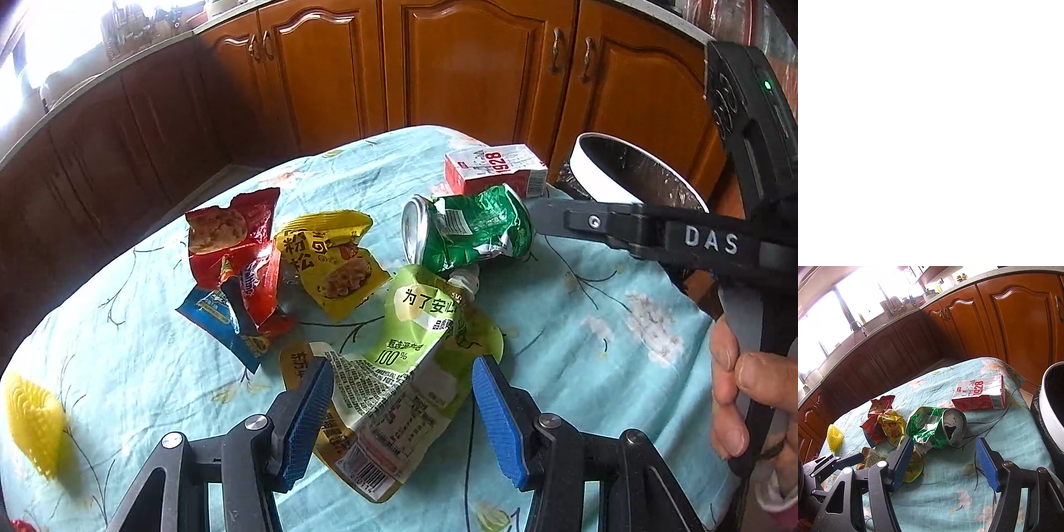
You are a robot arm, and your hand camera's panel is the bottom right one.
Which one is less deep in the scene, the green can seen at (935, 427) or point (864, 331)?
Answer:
I'd say the green can seen at (935, 427).
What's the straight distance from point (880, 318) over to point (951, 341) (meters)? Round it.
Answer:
roughly 1.04 m
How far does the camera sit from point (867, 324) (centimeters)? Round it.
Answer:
It's about 129 cm away.
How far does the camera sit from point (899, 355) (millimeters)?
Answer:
I'd estimate 1278 mm.
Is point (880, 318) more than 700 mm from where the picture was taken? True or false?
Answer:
True.
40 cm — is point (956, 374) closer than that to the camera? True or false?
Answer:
True.
